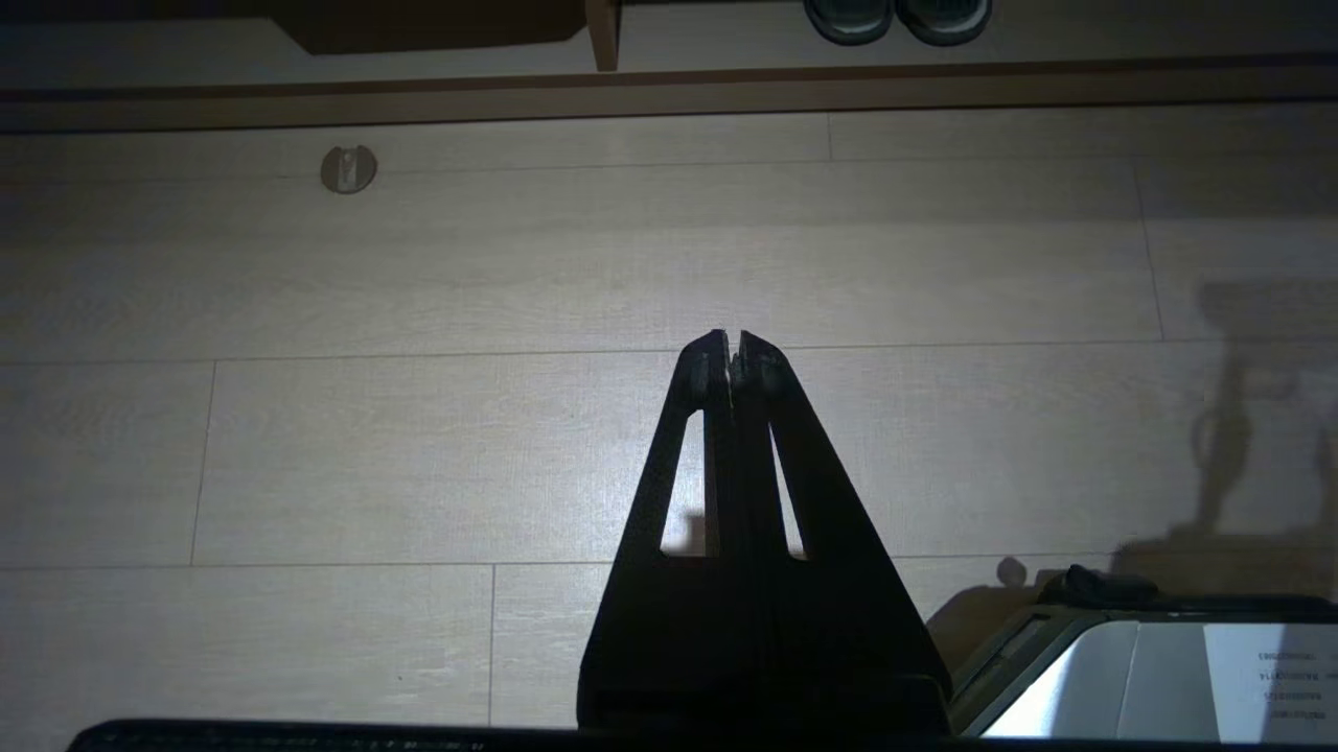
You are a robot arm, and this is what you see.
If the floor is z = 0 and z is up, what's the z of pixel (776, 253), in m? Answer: 0.000 m.
